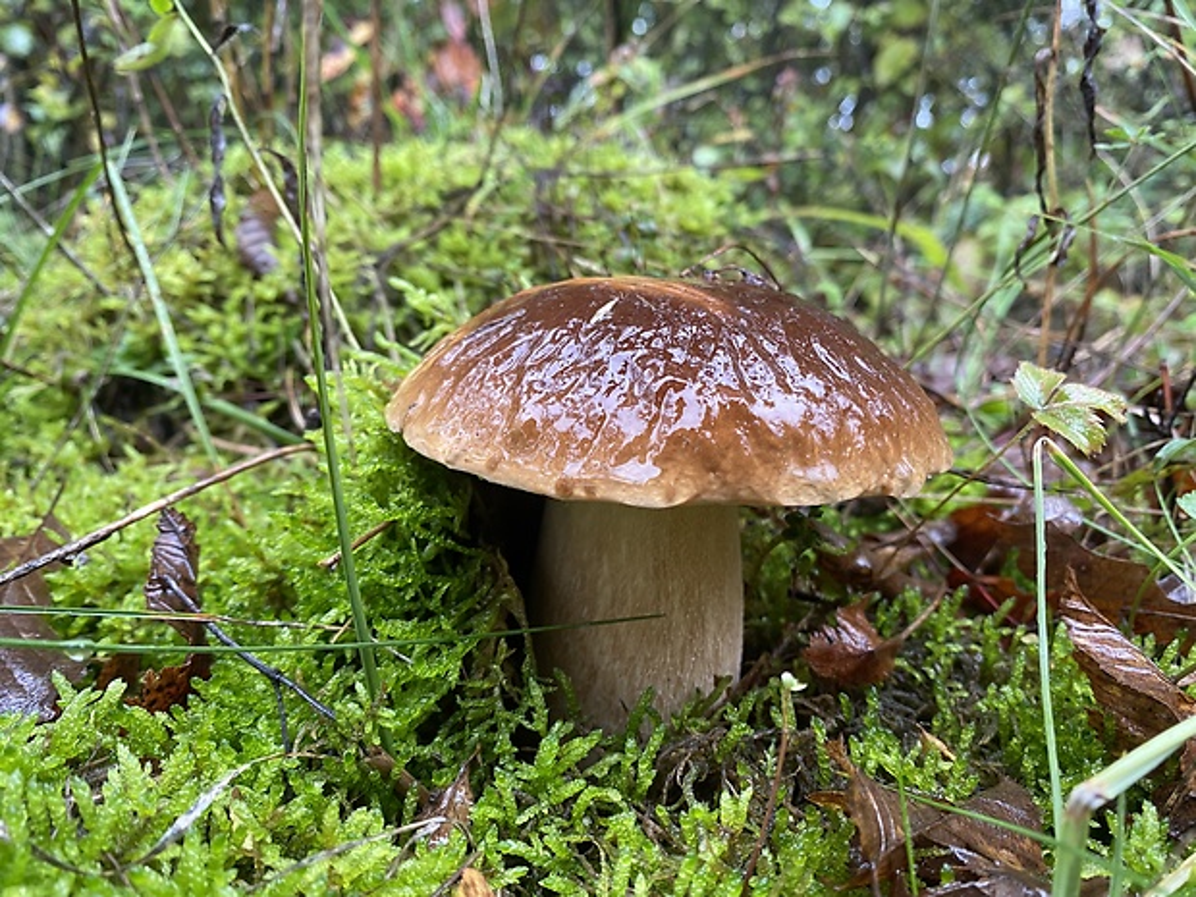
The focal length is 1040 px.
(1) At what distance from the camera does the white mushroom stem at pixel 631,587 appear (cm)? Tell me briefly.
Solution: The white mushroom stem at pixel 631,587 appears at a camera distance of 25.7 cm.
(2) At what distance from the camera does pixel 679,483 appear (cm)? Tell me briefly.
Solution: Pixel 679,483 appears at a camera distance of 20.0 cm.
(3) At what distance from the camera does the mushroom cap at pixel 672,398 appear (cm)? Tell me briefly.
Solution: The mushroom cap at pixel 672,398 appears at a camera distance of 20.8 cm.
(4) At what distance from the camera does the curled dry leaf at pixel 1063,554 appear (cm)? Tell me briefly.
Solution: The curled dry leaf at pixel 1063,554 appears at a camera distance of 29.5 cm.
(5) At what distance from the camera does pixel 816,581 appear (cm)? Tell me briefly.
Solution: Pixel 816,581 appears at a camera distance of 30.8 cm.
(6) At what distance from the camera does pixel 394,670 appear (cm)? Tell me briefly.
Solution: Pixel 394,670 appears at a camera distance of 23.7 cm.
